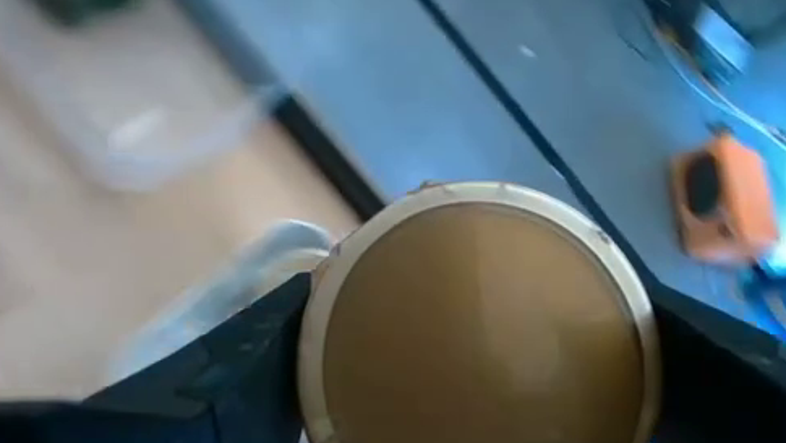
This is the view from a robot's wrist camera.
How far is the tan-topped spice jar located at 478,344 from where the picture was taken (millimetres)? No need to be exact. 84 millimetres
